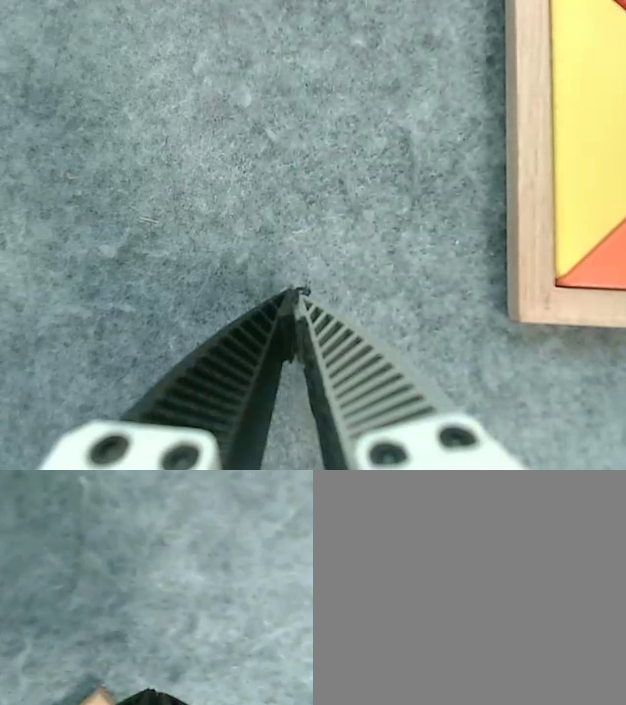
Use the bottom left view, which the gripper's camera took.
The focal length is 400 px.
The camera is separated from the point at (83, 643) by 142 millimetres.
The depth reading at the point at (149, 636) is 143 millimetres.
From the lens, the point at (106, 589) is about 142 millimetres away.
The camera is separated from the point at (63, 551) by 141 millimetres.
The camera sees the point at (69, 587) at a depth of 142 millimetres.
